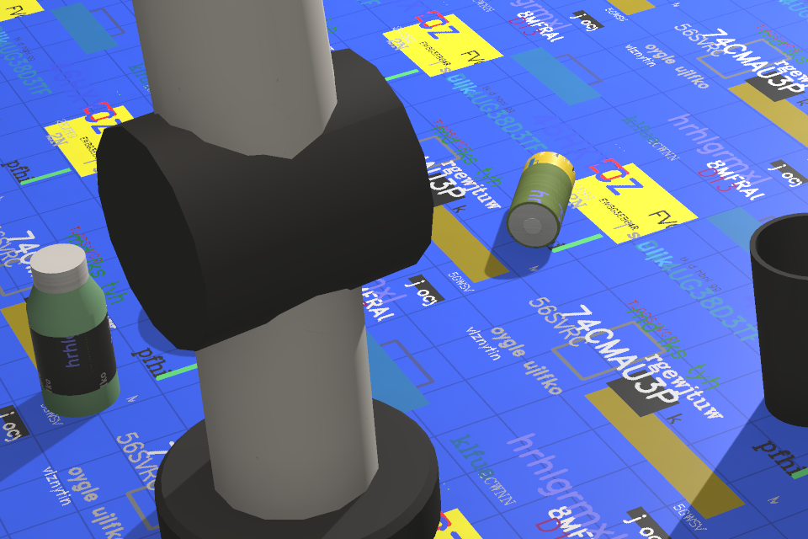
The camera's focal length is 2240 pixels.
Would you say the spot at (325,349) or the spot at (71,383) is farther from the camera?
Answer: The spot at (71,383)
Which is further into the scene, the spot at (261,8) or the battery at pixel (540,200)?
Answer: The battery at pixel (540,200)
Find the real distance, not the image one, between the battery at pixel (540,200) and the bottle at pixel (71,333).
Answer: 0.302 m
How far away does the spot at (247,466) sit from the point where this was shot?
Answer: 1.085 m
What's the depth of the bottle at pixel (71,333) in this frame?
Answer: 1.211 m
